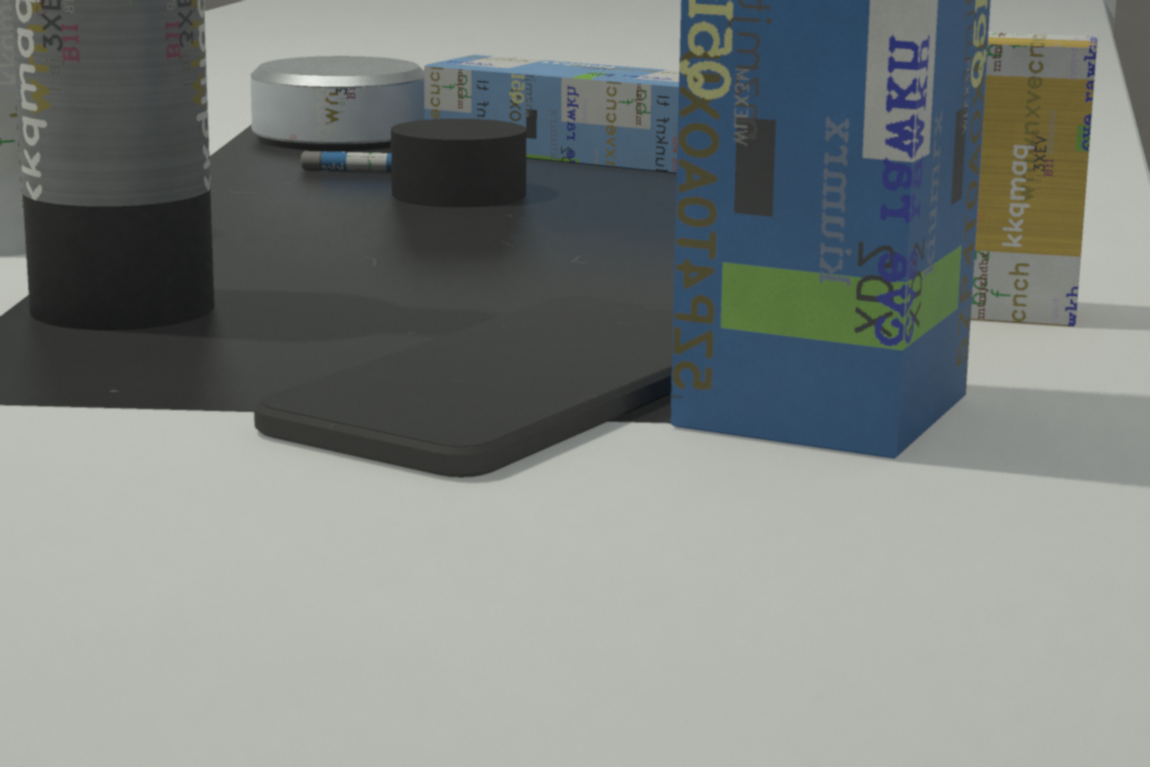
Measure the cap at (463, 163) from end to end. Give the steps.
Physical size: about 5.6 cm
Edge pixels: (391, 163), (526, 163)
Apparent size = 526 - 391 = 135 px
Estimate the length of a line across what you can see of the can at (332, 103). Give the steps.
Physical size: about 8.2 cm
Edge pixels: (251, 103), (423, 103)
Apparent size = 423 - 251 = 172 px
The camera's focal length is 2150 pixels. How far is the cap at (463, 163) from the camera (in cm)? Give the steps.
Depth = focal length * physical size / apparent size = 2150 * 5.6 / 135 = 89.2 cm
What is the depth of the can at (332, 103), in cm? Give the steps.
Depth = focal length * physical size / apparent size = 2150 * 8.2 / 172 = 102.5 cm
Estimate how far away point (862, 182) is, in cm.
54.7
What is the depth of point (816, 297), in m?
0.56
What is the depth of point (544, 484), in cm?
54.0
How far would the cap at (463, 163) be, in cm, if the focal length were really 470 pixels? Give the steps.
Depth = focal length * physical size / apparent size = 470 * 5.6 / 135 = 19.5 cm
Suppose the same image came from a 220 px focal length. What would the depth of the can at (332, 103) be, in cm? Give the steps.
Depth = focal length * physical size / apparent size = 220 * 8.2 / 172 = 10.5 cm
